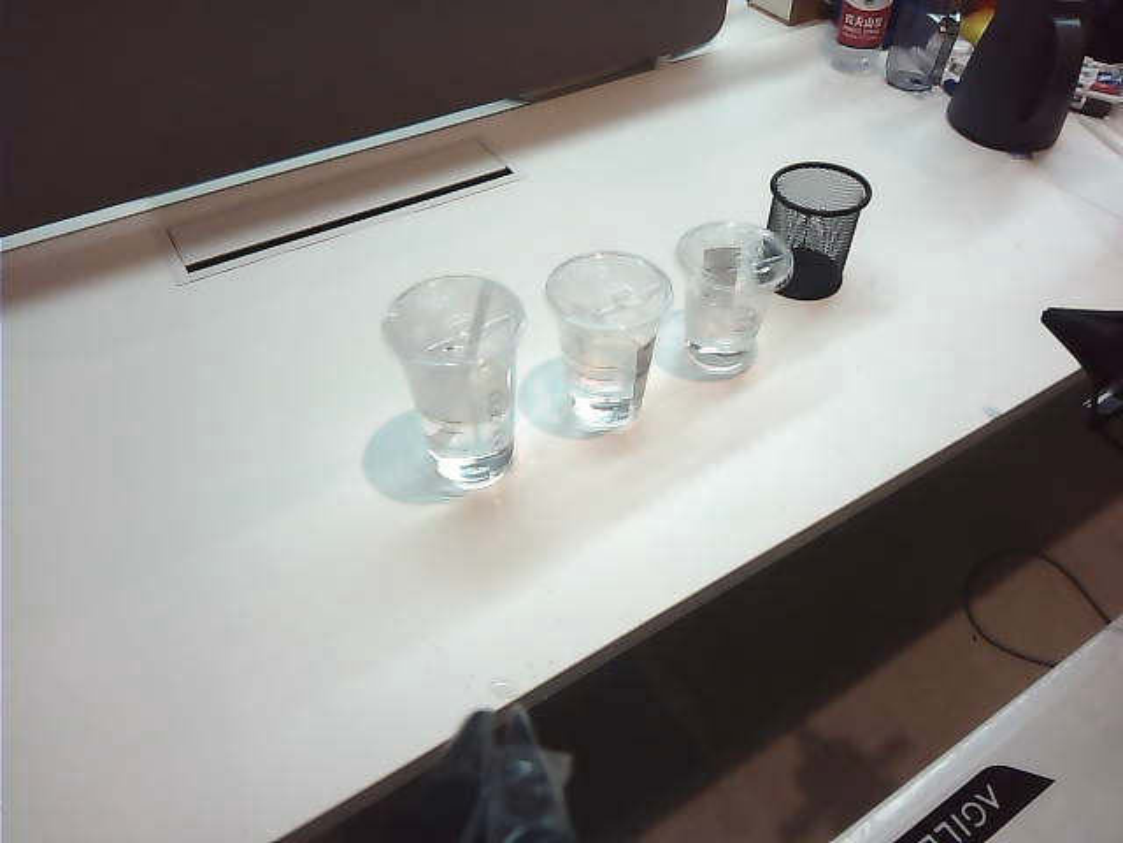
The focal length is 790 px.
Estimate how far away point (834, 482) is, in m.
0.631
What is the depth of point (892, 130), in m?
1.021
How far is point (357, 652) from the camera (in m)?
0.531
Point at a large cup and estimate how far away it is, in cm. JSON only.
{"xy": [453, 325], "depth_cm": 54.0}
